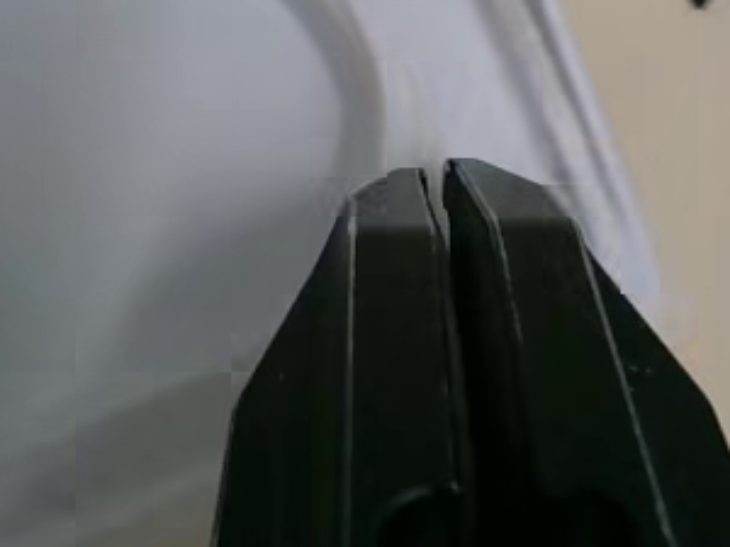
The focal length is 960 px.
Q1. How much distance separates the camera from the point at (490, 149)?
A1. Around 11.1 cm.

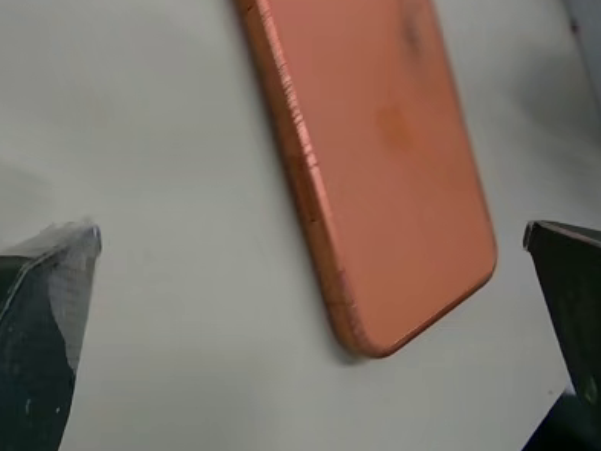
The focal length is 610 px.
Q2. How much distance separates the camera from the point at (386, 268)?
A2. Around 15.4 cm.

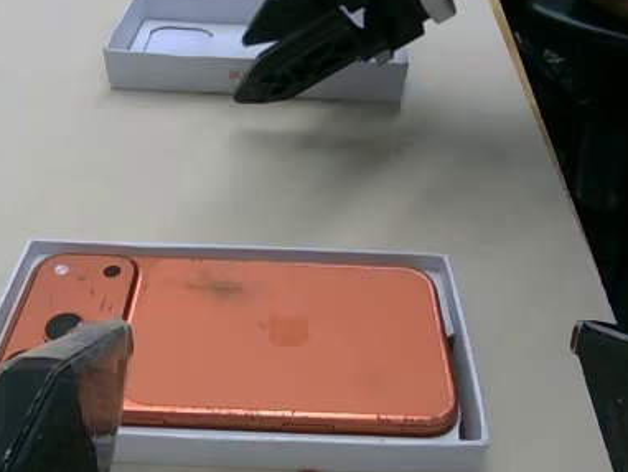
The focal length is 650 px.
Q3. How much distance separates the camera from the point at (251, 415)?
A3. Around 20.6 cm.

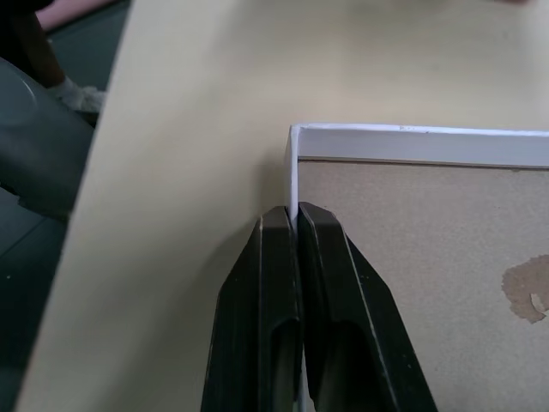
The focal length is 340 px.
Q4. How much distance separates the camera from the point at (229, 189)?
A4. Around 11.8 cm.

